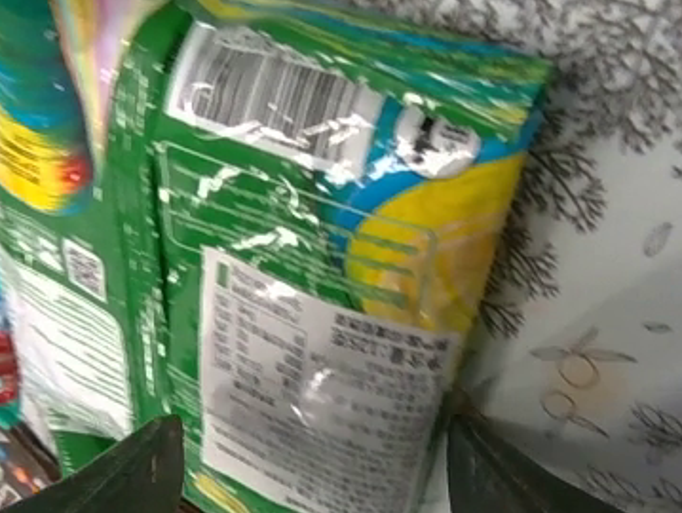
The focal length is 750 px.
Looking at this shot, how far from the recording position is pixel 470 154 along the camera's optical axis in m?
0.103

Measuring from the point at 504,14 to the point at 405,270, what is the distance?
0.039 m

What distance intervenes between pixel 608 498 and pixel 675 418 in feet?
0.078

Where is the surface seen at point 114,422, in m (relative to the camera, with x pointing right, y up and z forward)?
(-0.057, -0.042, 0.183)

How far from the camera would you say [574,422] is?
0.130 meters

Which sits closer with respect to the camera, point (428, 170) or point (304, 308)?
point (428, 170)

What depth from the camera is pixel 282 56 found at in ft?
0.373

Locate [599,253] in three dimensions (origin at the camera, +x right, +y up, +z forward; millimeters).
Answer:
(39, 0, 114)

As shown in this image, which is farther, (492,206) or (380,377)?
(380,377)

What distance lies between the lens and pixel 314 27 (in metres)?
0.111

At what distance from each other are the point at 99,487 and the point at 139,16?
0.074m

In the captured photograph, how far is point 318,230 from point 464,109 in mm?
31

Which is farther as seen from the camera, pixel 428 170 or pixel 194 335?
pixel 194 335

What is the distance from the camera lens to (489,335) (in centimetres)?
13.4

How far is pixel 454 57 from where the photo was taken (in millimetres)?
102

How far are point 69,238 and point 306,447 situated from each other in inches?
2.63

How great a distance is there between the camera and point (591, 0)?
0.330 ft

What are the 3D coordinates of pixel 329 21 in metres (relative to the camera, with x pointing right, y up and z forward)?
(-0.002, 0.034, 0.112)

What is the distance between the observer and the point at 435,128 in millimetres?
104

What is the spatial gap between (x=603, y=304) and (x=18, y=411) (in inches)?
9.24

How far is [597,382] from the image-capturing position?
12.4cm
